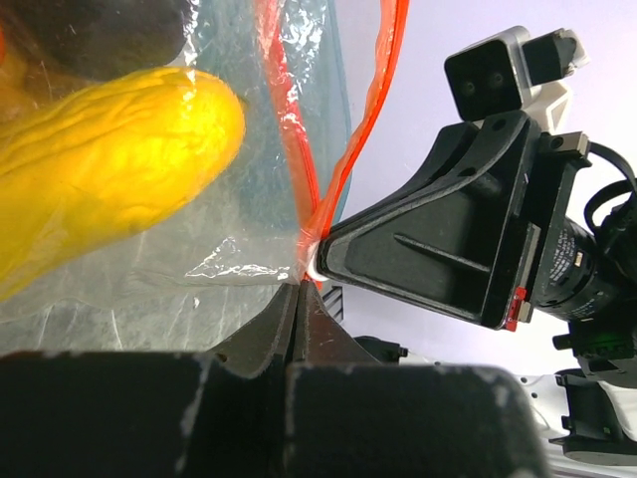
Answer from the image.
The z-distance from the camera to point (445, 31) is 68.1 centimetres.
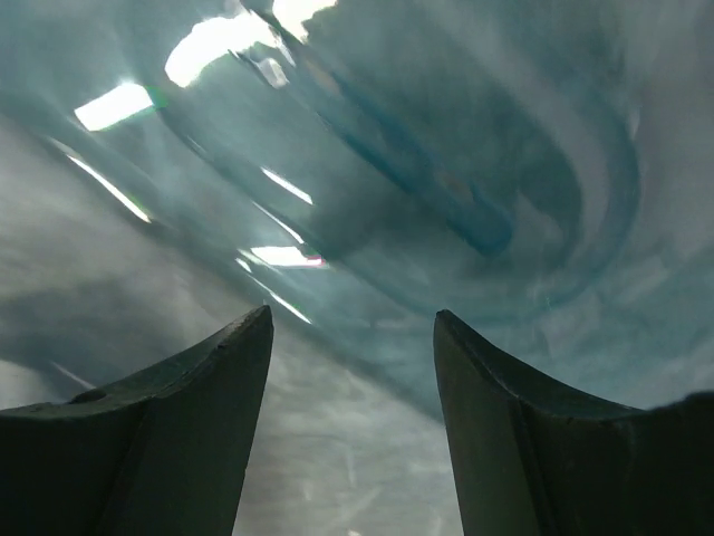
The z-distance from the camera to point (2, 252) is 19.2 centimetres.
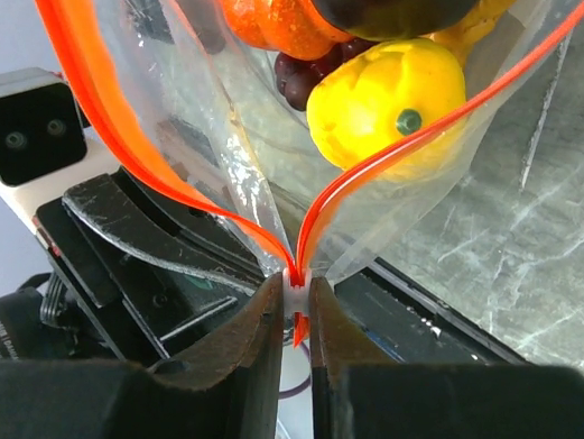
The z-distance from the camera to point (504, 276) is 25.7 centimetres.
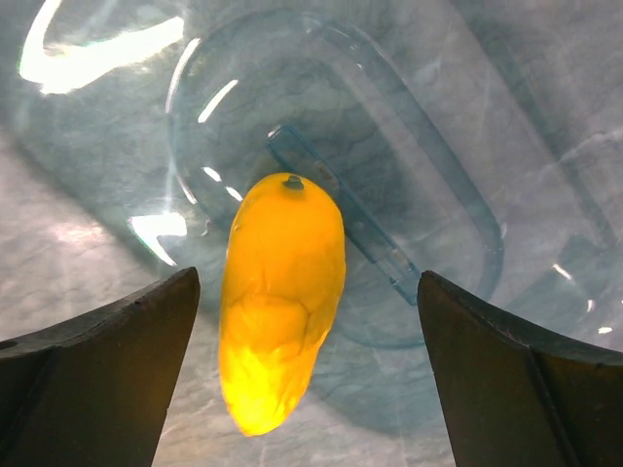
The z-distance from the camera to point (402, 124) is 16.0 centimetres.
